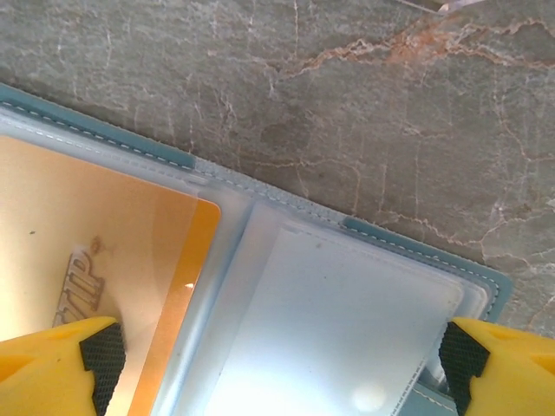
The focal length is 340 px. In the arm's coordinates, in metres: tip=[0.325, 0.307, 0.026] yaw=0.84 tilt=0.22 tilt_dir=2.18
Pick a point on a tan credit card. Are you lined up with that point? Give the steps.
Tan credit card: at (99, 240)
Spot straight below the gripper: (281, 326)
Offset right in the image ≈ -0.048 m
Offset up in the image ≈ 0.027 m
Image right, in the arm's axes = (cos(yaw), sin(yaw)) = (cos(0.84), sin(0.84)) = (0.667, 0.745)
Image up, in the arm's axes = (-sin(yaw), cos(yaw)) = (-0.745, 0.667)
Move = offset right × image right + offset up × image up = -0.048 × (0.667, 0.745) + 0.027 × (-0.745, 0.667) = (-0.052, -0.018) m
Goal = tip + move = (0.325, 0.307) + (-0.052, -0.018) = (0.273, 0.289) m
Distance to move = √((-0.052)² + (-0.018)²) = 0.055 m
Lined up (within 0.02 m)? 0.055 ≥ 0.02, so no
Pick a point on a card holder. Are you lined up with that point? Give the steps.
Card holder: at (270, 229)
Spot straight below the gripper: (281, 326)
Offset right in the image ≈ -0.003 m
Offset up in the image ≈ 0.028 m
Image right, in the arm's axes = (cos(yaw), sin(yaw)) = (cos(0.84), sin(0.84)) = (0.667, 0.745)
Image up, in the arm's axes = (-sin(yaw), cos(yaw)) = (-0.745, 0.667)
Move = offset right × image right + offset up × image up = -0.003 × (0.667, 0.745) + 0.028 × (-0.745, 0.667) = (-0.023, 0.016) m
Goal = tip + move = (0.325, 0.307) + (-0.023, 0.016) = (0.302, 0.323) m
Distance to move = √((-0.023)² + 0.016²) = 0.028 m
Lined up (within 0.02 m)? 0.028 ≥ 0.02, so no
